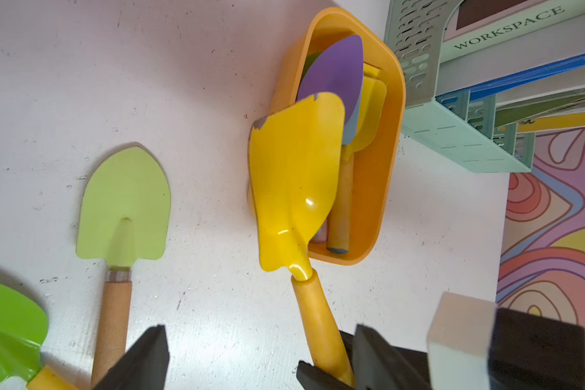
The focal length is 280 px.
<question>How long is the yellow handle located at (328,352)?</question>
<answer>6.8 cm</answer>
